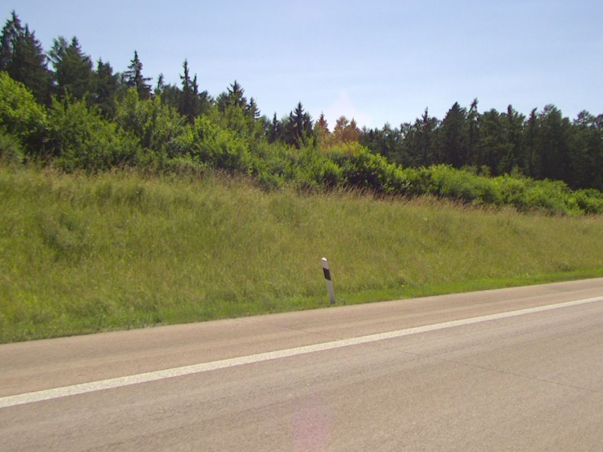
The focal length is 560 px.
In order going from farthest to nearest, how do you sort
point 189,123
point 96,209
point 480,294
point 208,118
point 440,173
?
point 440,173 > point 208,118 > point 189,123 > point 96,209 > point 480,294

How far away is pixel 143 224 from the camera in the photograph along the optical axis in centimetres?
1543

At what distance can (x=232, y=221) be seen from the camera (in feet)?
56.6

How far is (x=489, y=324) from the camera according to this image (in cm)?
929

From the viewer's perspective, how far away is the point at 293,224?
18.9 metres

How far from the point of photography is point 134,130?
874 inches

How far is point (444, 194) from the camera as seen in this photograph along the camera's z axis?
32677 millimetres

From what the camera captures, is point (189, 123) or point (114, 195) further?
point (189, 123)

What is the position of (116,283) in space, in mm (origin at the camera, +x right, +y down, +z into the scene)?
(-4084, 1229, 12124)

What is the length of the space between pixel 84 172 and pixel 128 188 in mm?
3446

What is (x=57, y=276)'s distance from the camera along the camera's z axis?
1183 cm

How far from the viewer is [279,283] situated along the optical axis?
14189mm

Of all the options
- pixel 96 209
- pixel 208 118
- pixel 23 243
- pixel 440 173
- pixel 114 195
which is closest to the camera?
pixel 23 243

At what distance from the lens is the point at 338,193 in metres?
27.9

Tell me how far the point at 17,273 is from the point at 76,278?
3.68 ft

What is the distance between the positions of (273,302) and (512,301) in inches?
208

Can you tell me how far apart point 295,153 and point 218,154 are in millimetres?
7025

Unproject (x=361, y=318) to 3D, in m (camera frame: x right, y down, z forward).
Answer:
(1.04, 1.55, 9.71)

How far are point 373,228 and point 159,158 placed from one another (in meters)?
8.71

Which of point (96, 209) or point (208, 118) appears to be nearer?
point (96, 209)

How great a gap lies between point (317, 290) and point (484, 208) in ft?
60.4

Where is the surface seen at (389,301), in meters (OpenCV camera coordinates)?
(1.92, 1.60, 12.24)

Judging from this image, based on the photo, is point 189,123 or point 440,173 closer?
point 189,123
